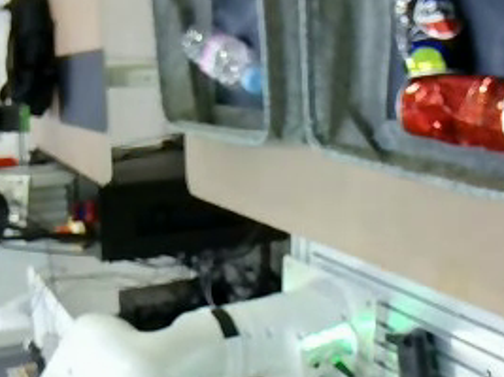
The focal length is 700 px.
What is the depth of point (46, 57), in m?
2.26
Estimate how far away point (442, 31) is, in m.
0.52
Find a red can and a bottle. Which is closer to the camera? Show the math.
Red can: pixel (484, 112), depth ≈ 48.0 cm
Bottle: pixel (219, 55), depth ≈ 85.4 cm
Depths: 48.0 < 85.4
Closer to the camera: red can
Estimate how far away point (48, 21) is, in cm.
227.5
